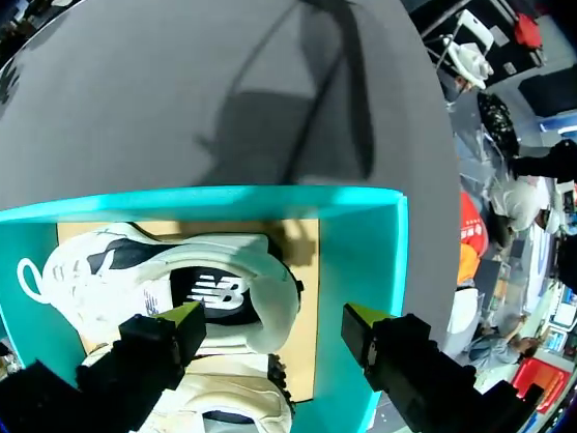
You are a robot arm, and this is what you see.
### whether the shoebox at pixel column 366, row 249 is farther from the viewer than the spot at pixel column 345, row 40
No.

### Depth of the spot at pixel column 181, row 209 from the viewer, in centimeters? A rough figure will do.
About 11 centimeters.

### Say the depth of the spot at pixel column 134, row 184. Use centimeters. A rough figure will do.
About 21 centimeters.

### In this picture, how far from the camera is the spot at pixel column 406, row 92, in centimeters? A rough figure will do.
About 28 centimeters.

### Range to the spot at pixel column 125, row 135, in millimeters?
About 203 millimeters.

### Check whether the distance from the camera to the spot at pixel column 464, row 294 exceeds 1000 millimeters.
No.

